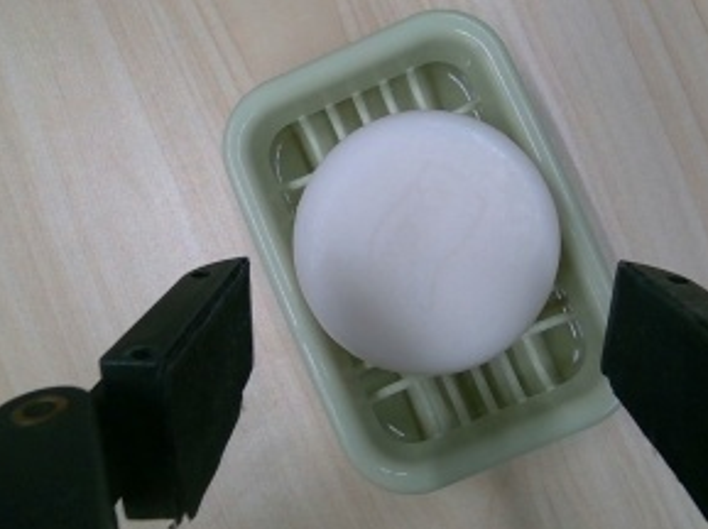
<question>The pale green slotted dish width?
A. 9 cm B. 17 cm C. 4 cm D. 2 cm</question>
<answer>A. 9 cm</answer>
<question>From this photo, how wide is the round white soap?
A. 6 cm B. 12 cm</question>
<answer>A. 6 cm</answer>
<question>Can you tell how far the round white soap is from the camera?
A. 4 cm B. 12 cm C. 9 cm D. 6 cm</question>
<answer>B. 12 cm</answer>
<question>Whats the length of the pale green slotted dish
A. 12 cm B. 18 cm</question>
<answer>A. 12 cm</answer>
